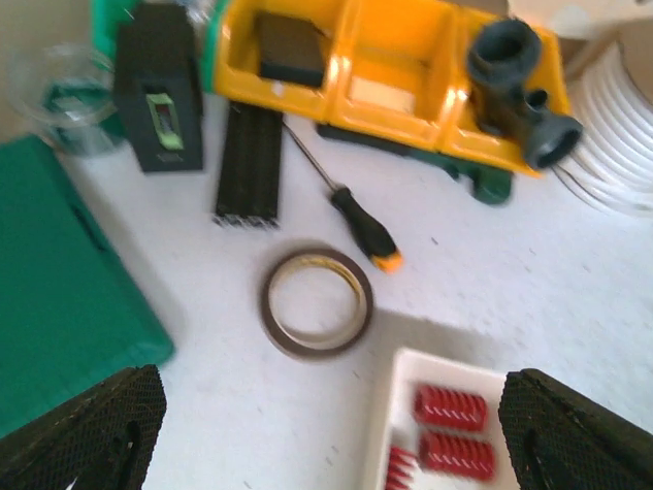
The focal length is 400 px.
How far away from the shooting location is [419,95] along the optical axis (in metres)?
0.480

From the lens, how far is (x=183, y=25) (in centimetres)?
31.9

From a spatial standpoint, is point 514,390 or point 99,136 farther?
point 99,136

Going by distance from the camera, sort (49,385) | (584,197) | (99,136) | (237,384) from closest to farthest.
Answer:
1. (49,385)
2. (237,384)
3. (99,136)
4. (584,197)

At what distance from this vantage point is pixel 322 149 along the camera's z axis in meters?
0.438

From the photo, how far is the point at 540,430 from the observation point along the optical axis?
7.7 centimetres

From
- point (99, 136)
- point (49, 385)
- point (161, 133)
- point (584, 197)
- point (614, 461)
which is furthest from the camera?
point (584, 197)

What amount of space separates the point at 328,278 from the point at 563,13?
1.445 ft

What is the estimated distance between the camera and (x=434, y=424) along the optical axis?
1.019 ft

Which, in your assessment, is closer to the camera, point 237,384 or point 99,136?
point 237,384

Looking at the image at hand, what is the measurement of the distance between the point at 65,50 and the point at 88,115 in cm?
7.5

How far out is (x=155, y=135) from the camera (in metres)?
0.346

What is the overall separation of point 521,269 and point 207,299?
31.0 centimetres

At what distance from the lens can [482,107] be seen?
0.451 meters

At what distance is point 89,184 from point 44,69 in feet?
0.361

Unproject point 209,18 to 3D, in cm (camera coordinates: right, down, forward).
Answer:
(-11.6, -22.5, 40.1)

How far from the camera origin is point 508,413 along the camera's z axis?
0.090 m

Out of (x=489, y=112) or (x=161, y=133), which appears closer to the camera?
(x=161, y=133)

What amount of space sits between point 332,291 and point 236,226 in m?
0.109

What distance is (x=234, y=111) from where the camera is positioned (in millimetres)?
418

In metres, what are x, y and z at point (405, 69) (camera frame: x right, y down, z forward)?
(0.099, -0.218, 0.499)

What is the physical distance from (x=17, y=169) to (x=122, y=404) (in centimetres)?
33.5

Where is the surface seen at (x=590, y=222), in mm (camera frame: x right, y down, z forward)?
(302, -26, 451)
